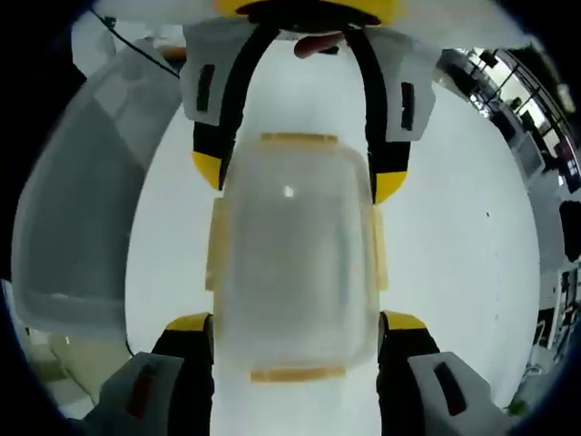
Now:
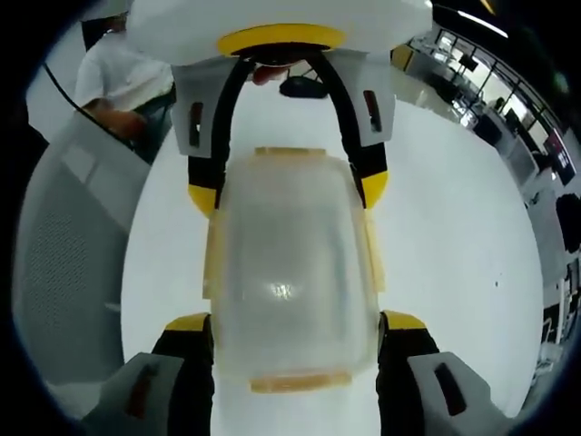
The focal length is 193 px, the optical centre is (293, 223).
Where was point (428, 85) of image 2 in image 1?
[447, 75]
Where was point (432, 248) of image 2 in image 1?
[419, 154]
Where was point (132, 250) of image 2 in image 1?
[170, 132]
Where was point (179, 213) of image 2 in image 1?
hidden
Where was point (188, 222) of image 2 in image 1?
hidden
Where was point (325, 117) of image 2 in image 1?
[334, 64]
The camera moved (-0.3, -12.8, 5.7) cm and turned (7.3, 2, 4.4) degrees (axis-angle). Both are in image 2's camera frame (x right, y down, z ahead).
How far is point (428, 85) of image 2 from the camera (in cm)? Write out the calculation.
Same point in image 1: (447, 75)
Lens distortion: too large to triangulate
Depth: about 272.4 cm
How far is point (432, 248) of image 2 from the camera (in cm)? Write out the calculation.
Same point in image 1: (419, 154)
Lens distortion: too large to triangulate
Depth: about 21.1 cm
